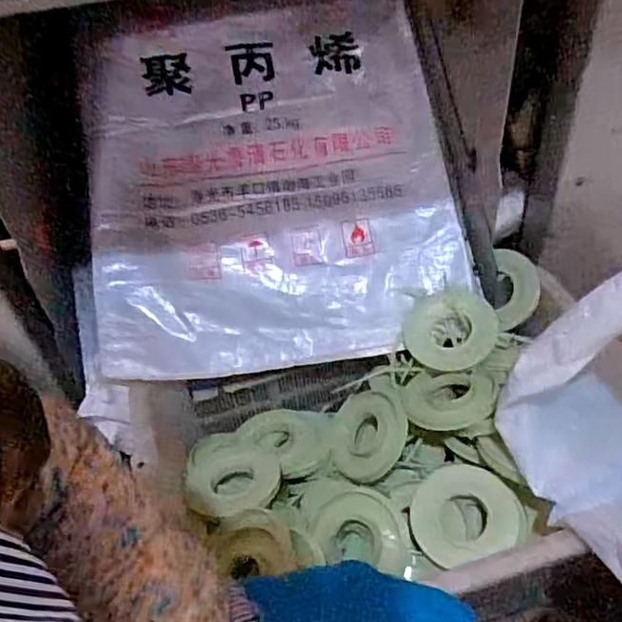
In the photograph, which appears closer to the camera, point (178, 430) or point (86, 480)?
point (86, 480)

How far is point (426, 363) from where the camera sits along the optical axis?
0.876m

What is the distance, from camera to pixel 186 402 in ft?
2.980

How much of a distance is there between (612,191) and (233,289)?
57.9 centimetres

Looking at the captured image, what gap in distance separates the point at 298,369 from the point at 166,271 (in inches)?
9.68

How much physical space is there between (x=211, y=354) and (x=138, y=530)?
514mm

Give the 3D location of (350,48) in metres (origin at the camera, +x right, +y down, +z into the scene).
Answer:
(0.062, -0.416, 0.994)

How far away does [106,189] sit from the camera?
937 millimetres

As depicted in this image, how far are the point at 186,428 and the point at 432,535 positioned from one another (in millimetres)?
402

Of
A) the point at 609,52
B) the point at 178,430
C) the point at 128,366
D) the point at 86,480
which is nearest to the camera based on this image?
the point at 86,480

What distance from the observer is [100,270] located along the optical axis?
90.3cm

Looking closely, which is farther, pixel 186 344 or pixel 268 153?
pixel 268 153

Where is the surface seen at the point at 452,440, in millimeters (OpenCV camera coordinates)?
(194, 180, 834)

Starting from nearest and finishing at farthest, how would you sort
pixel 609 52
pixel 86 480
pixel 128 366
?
pixel 86 480
pixel 609 52
pixel 128 366

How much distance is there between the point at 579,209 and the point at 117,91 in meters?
0.721

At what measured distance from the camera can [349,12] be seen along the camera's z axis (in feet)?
3.218

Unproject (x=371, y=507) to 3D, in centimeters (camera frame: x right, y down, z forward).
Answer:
(7.4, 24.6, 75.2)

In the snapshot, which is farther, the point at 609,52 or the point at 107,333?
the point at 107,333

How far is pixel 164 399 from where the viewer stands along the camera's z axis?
0.890 m

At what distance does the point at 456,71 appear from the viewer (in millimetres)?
995

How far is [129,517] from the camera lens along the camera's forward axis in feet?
1.249

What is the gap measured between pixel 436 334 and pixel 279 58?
1.707 feet

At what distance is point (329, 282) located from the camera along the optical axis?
0.945m
